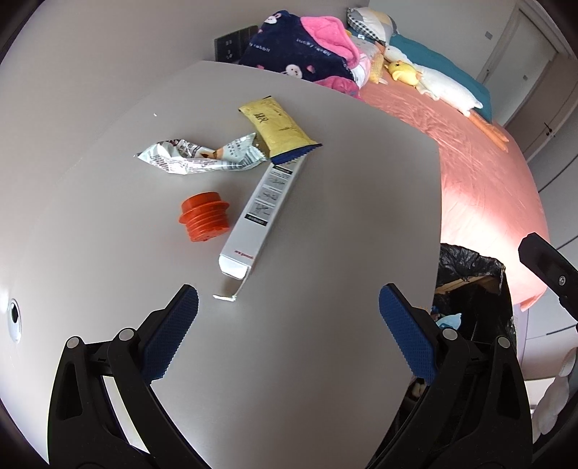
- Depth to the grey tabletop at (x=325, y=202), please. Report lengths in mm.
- ~221 millimetres
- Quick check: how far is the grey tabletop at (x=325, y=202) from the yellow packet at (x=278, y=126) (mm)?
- ~88 millimetres
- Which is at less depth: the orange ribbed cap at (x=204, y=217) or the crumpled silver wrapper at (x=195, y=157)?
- the orange ribbed cap
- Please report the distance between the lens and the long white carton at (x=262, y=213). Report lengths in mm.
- ~177 millimetres
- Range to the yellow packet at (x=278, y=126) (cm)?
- ~19.9 centimetres
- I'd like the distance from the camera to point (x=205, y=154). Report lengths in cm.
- ~21.7 centimetres
